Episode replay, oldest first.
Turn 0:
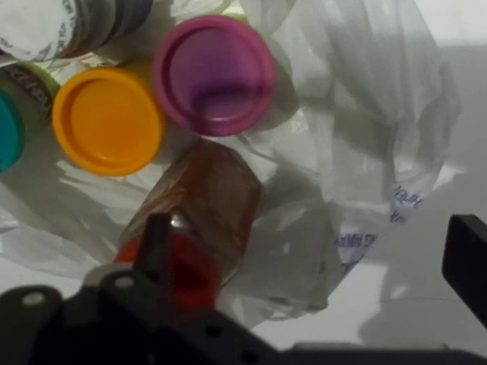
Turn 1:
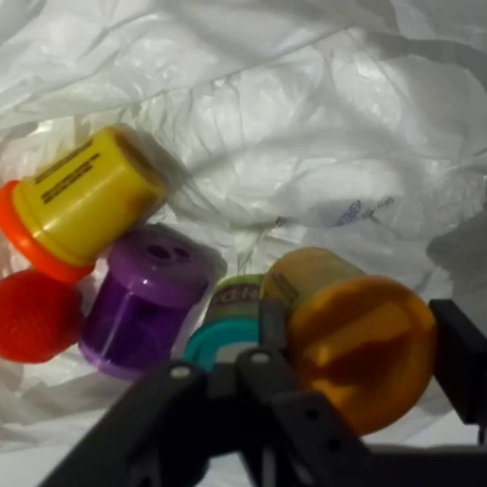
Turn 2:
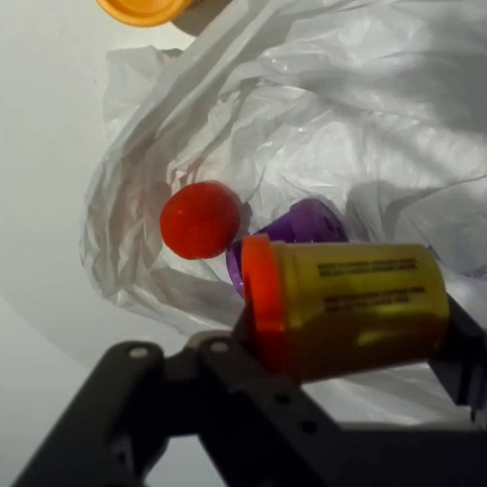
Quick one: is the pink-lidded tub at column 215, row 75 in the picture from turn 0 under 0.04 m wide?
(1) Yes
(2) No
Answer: (2)
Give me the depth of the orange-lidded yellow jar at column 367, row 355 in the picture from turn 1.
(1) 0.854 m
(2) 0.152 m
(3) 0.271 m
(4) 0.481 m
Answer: (2)
